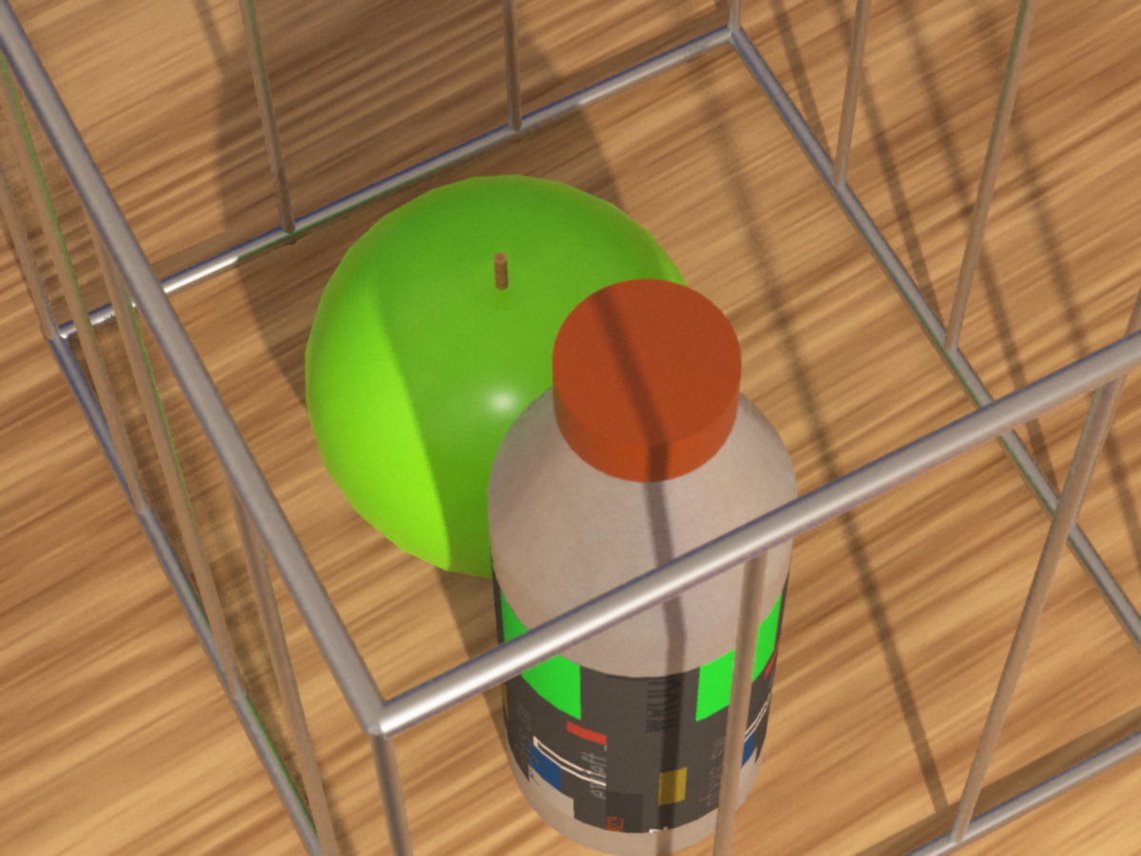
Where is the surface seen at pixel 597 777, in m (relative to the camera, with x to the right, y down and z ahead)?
(0.005, 0.067, 0.553)

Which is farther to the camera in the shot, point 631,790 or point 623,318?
point 631,790

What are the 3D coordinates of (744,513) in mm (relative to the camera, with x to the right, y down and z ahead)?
(29, 14, 482)

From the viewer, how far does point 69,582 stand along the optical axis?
620 millimetres

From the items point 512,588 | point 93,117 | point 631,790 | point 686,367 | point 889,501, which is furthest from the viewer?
point 93,117

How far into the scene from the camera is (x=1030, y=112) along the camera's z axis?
0.672 m

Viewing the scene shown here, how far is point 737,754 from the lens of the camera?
1.524ft

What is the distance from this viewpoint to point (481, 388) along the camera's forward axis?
0.558 metres

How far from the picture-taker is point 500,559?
49.8 centimetres

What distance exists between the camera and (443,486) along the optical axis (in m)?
0.565

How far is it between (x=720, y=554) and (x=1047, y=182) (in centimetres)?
29.7

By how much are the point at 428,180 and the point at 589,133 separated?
0.039 m

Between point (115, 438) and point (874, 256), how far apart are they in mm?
177

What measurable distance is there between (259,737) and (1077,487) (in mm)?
220

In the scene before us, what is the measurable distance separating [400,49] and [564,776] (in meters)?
0.201

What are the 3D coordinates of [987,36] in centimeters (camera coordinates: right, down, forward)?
(9.8, -9.2, 68.1)

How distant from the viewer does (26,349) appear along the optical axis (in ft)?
2.119

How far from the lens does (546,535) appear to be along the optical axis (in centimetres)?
48.4

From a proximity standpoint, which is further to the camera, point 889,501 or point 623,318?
point 889,501

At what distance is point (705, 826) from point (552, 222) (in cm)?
12.6

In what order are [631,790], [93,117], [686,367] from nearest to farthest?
[686,367] → [631,790] → [93,117]

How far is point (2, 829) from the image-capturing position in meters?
0.595

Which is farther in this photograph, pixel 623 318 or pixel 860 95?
pixel 860 95
